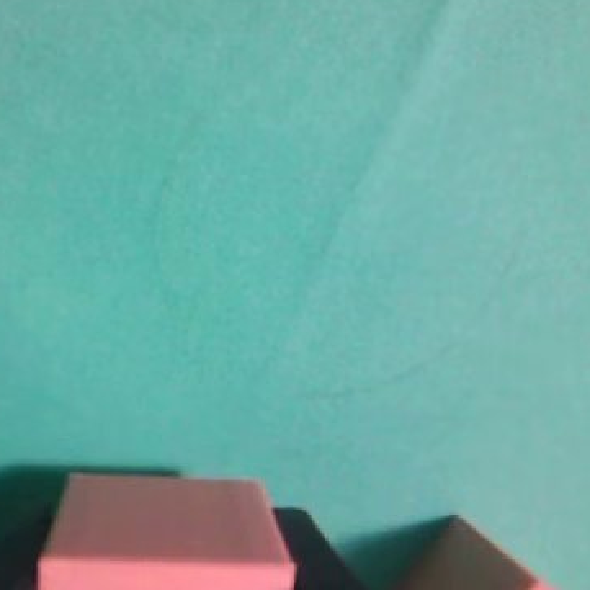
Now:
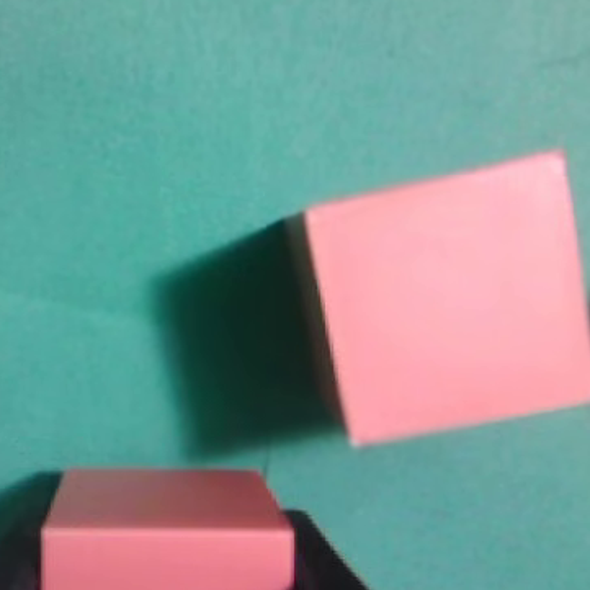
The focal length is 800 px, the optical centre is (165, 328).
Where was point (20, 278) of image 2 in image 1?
out of view
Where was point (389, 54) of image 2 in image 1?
[185, 353]
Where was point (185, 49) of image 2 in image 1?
[11, 304]
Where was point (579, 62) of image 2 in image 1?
[337, 399]
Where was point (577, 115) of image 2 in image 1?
[328, 442]
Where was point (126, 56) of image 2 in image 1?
out of view
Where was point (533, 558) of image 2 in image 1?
out of view
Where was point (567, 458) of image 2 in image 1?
out of view
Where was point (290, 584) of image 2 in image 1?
on the gripper
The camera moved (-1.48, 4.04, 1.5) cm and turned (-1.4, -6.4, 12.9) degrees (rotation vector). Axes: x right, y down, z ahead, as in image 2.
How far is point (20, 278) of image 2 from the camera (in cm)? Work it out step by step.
In image 1: out of view, so can't triangulate
Depth by eye ≈ 13.1 cm
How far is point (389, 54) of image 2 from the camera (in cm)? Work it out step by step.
In image 1: (185, 353)
Lens distortion: small
Corrected for the turn = (185, 353) rotated by (1.4, 6.4, -12.9) degrees = (277, 319)
Shift in y = 319 - 54 = 265 px
Pixels from centre = 319 - 328 = -9 px
Depth = (focal length × move down - pixels from centre × move ahead) / shift = (800 × 4.04 - (-9) × 1.5) / 265 = (3232 - (-13.5)) / 265 = 3245.5 / 265 = 12.2 cm
